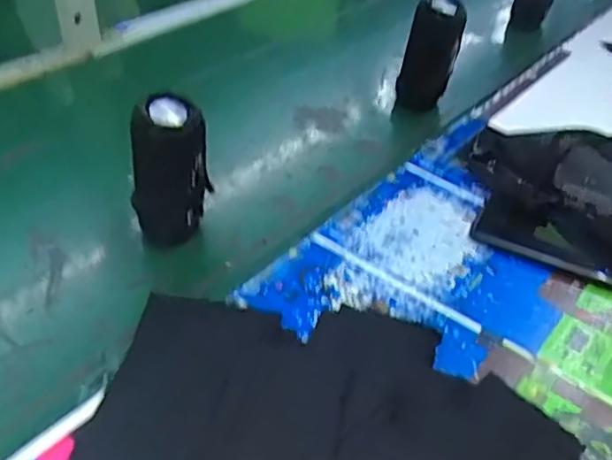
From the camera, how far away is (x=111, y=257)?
0.622 meters

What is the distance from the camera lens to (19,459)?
45.0 centimetres

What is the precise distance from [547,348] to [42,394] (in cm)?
41.5

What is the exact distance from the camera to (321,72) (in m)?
1.279

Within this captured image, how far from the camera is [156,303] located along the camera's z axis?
565 mm

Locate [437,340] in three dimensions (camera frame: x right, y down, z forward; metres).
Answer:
(0.103, 0.086, 0.511)

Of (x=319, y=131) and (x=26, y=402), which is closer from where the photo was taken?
(x=26, y=402)

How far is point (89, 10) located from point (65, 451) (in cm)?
61.4

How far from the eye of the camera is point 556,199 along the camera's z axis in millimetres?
689

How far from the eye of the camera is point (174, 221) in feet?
2.004

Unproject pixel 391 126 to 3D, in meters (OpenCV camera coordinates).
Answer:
(0.112, -0.137, 0.856)

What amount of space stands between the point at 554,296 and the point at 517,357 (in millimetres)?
89

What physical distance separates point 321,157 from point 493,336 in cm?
29.9

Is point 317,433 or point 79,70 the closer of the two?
point 317,433

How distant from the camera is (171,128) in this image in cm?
54.9

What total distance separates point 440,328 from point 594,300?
6.14 inches

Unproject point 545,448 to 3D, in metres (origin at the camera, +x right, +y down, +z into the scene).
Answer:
(0.176, 0.161, 0.480)

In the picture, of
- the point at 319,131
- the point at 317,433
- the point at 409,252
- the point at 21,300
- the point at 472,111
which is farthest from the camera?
the point at 472,111

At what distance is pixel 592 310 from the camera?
1.975ft

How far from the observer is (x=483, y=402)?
1.617ft

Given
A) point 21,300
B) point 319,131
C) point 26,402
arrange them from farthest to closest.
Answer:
point 319,131 → point 21,300 → point 26,402

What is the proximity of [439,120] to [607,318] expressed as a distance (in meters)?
0.365

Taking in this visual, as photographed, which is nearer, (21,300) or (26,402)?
(26,402)
